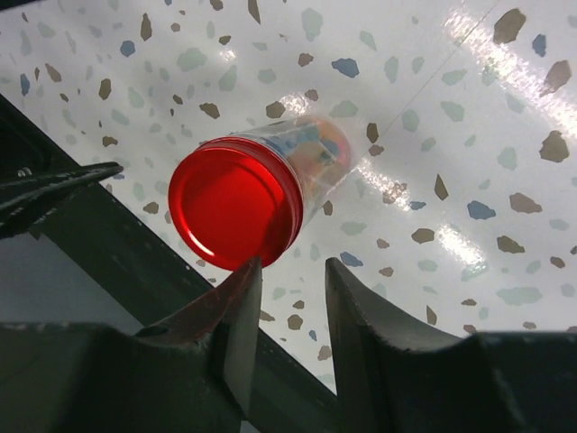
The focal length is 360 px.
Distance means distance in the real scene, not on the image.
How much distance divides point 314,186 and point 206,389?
13.7 cm

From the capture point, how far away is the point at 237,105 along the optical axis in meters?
0.277

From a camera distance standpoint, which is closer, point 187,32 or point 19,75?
point 187,32

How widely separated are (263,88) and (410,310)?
210 millimetres

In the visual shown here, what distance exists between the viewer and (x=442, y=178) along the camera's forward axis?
0.802 feet

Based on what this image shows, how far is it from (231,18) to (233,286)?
0.738ft

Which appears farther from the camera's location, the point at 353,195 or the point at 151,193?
the point at 151,193

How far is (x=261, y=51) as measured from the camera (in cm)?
25.6

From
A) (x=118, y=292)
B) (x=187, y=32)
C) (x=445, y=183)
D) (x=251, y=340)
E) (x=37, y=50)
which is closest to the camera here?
(x=251, y=340)

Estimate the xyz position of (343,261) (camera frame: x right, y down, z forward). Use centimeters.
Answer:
(4.0, 3.2, 29.3)

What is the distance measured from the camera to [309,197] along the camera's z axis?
17.8cm

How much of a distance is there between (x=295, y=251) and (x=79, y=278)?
27.8 cm

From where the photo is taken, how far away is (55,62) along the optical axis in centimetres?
32.4

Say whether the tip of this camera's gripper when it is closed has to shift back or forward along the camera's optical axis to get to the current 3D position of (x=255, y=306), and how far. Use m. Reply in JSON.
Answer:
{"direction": "back", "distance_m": 0.019}

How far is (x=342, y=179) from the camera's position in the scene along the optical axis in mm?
265

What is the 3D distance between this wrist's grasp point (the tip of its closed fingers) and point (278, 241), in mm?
14

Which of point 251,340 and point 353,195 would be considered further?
point 353,195

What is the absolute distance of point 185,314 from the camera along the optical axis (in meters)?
0.087

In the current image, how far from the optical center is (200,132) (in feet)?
0.974

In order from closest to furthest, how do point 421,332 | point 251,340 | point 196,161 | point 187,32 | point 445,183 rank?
point 421,332 → point 251,340 → point 196,161 → point 445,183 → point 187,32

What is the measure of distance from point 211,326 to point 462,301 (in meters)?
0.245

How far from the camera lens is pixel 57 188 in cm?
16.5

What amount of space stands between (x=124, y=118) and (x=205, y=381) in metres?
0.316

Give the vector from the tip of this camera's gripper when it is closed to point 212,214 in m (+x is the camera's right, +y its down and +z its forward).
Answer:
(-0.037, -0.021, 0.014)

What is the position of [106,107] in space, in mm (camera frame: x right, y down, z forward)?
(-173, -104, 322)

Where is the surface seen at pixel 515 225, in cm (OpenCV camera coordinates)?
(14.9, 0.2, 23.9)

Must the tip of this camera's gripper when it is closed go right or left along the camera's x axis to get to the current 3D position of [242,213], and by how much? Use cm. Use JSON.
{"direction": "left", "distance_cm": 2.2}
